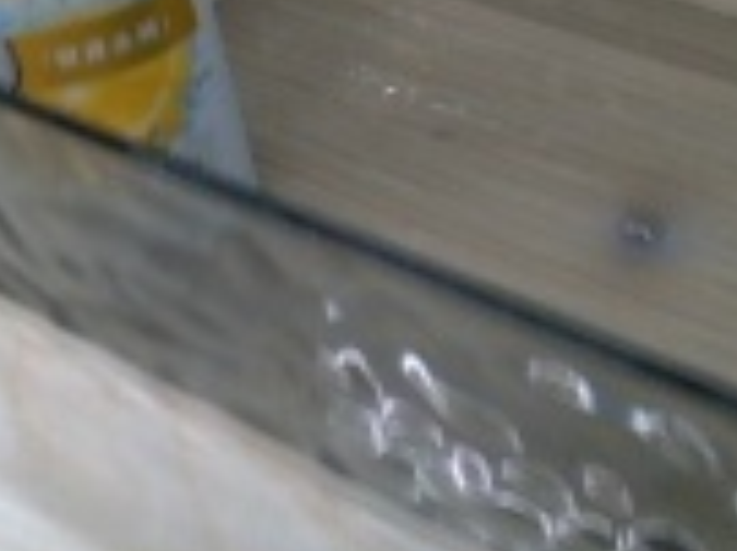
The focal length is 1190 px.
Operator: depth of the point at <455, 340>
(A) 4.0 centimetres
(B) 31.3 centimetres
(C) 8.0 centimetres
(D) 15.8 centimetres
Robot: (D)
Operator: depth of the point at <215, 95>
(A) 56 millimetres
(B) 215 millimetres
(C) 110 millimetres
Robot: (B)
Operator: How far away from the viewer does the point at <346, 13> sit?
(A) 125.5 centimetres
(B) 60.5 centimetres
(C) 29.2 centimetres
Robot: (C)
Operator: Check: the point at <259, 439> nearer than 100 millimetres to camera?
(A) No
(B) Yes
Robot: (A)
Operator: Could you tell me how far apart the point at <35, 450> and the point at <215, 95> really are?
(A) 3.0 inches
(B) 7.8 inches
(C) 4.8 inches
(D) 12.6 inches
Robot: (A)
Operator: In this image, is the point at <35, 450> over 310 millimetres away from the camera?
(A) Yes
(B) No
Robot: (B)
